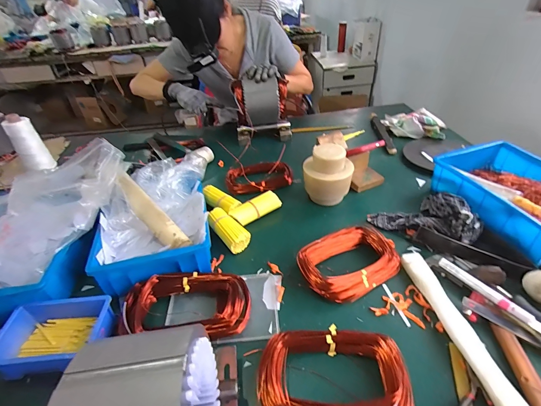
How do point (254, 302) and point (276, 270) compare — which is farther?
point (276, 270)

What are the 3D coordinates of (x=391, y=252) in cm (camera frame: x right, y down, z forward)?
(22.1, 9.1, 53.5)

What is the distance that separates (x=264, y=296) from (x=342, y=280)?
0.136m

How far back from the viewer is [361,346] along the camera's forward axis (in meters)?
0.418

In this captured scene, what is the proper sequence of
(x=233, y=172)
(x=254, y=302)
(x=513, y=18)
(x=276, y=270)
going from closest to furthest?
(x=254, y=302) → (x=276, y=270) → (x=233, y=172) → (x=513, y=18)

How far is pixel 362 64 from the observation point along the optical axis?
7.820ft

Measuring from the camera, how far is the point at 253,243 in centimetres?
62.1

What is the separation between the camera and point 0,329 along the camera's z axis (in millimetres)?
437

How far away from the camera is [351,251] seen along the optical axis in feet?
1.940

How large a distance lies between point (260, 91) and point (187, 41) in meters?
0.249

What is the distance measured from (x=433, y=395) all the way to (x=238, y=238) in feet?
1.262

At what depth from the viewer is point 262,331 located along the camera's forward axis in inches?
18.21

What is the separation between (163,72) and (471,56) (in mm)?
1374

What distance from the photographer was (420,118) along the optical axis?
0.968 meters

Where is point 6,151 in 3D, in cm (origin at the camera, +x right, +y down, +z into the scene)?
(-86.8, -16.9, 96.3)

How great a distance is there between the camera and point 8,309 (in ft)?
1.538

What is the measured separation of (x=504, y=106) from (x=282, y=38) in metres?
0.978

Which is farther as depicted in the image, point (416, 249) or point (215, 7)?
point (215, 7)

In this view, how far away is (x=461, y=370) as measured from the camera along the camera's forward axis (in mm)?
399

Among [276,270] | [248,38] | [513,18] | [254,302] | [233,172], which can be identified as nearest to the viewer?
[254,302]

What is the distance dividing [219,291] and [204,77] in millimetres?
874

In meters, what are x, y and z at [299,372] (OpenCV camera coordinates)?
(0.042, 0.243, 0.420)

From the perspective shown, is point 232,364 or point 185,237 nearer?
point 232,364
